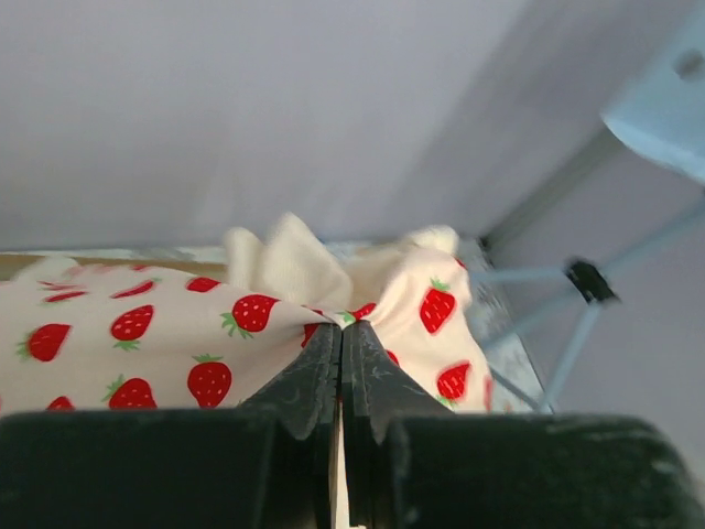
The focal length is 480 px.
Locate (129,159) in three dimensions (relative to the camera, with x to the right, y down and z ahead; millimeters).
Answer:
(-229, -108, 485)

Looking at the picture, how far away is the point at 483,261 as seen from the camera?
905mm

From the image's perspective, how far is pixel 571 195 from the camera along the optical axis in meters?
0.80

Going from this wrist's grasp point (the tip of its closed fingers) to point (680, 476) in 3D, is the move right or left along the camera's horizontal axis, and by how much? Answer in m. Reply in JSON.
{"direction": "right", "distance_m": 0.023}

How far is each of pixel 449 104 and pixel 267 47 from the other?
23.5 cm

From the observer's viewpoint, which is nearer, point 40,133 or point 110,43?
point 110,43

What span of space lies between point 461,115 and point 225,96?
0.29m

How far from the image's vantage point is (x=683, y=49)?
0.35 meters

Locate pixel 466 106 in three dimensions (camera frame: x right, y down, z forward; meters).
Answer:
(0.137, -0.190, 0.569)

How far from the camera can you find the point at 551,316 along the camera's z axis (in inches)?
32.96

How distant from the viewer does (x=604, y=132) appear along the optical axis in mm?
707

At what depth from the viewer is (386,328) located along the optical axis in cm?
15.7

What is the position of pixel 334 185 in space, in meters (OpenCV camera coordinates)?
(-0.024, -0.105, 0.634)

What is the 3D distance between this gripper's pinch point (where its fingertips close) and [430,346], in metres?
0.04

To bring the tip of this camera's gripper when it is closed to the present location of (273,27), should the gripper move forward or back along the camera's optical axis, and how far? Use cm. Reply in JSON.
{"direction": "forward", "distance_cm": 25.2}

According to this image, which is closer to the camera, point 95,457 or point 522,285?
point 95,457

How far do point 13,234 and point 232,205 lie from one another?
24.5 cm

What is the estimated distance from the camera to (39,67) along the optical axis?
0.37 meters

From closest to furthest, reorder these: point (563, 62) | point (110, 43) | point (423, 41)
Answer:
1. point (110, 43)
2. point (423, 41)
3. point (563, 62)

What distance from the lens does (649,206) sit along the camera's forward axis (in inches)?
27.02

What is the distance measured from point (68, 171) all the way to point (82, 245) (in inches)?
5.50

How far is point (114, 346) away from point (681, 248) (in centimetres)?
72.7

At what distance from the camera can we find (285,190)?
0.61 m

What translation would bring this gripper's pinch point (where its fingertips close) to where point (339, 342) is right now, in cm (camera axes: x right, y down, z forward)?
(-0.2, -0.1, -3.2)

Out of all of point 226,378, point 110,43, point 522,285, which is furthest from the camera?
point 522,285

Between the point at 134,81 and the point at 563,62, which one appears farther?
the point at 563,62

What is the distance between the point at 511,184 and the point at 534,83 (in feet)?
0.75
